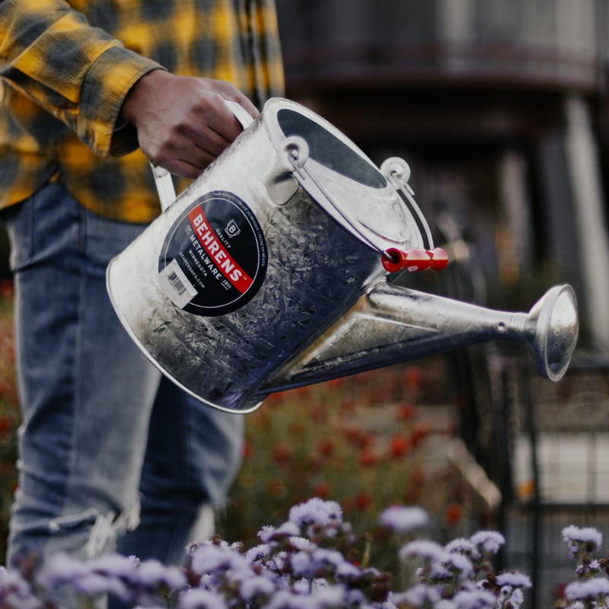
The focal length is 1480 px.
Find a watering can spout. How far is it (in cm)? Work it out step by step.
Position in the image: (432, 333)
Opposite edges: (263, 387), (576, 319)
Span in the image = sqrt((576 - 263)^2 + (387 - 319)^2) = 320 px
Real span ≈ 34.5 cm
Distance from the camera = focal length * real span / span in the image = 1480 * 34.5 / 320 = 159.6 cm
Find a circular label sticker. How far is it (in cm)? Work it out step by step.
Position in the image: (213, 256)
Opposite edges: (195, 312), (233, 193)
Span in the image = sqrt((233 - 195)^2 + (312 - 193)^2) = 125 px
Real span ≈ 13.5 cm
Distance from the camera = focal length * real span / span in the image = 1480 * 13.5 / 125 = 159.8 cm
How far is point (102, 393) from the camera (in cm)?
187.3
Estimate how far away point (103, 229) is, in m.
1.91
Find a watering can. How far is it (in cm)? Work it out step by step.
Position in the image: (301, 269)
Opposite edges: (114, 258), (575, 304)
Span in the image = sqrt((575 - 114)^2 + (304 - 258)^2) = 463 px
Real span ≈ 50.1 cm
Distance from the camera = focal length * real span / span in the image = 1480 * 50.1 / 463 = 160.1 cm
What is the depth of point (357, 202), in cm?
162.7
